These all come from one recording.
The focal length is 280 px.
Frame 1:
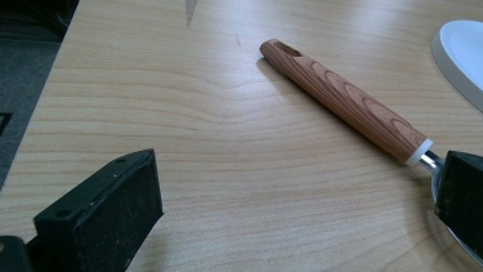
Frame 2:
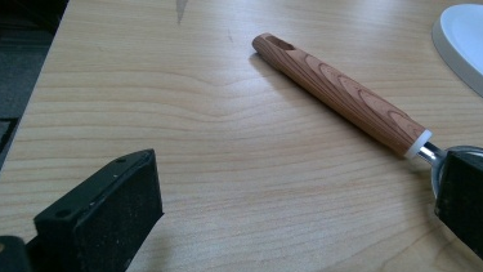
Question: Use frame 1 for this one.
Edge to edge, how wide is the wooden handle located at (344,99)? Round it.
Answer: Close to 2 centimetres.

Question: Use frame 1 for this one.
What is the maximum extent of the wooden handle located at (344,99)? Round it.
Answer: It's 12 centimetres long.

